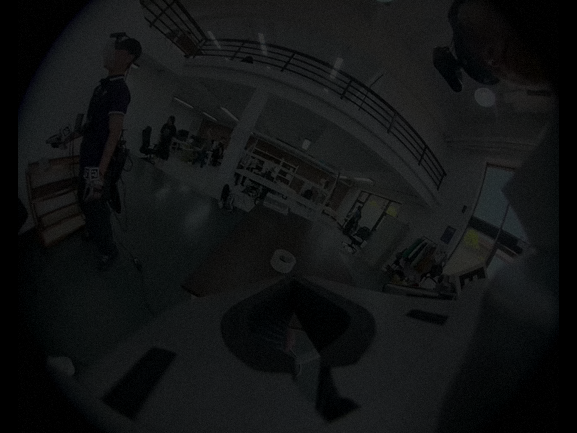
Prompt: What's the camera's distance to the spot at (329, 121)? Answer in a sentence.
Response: The spot at (329, 121) is at a depth of 2.18 metres.

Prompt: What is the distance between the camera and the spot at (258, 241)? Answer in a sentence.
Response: The spot at (258, 241) is at a depth of 0.69 metres.

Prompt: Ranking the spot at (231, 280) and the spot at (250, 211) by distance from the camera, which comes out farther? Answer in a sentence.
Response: Between the spot at (231, 280) and the spot at (250, 211), the one lying at greater depth is the spot at (250, 211).

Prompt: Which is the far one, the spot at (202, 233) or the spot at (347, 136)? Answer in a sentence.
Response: Between the spot at (202, 233) and the spot at (347, 136), the greater distance from the camera belongs to the spot at (347, 136).

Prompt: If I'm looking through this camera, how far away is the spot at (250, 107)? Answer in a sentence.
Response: Looking through the camera, the spot at (250, 107) is about 2.03 metres away.

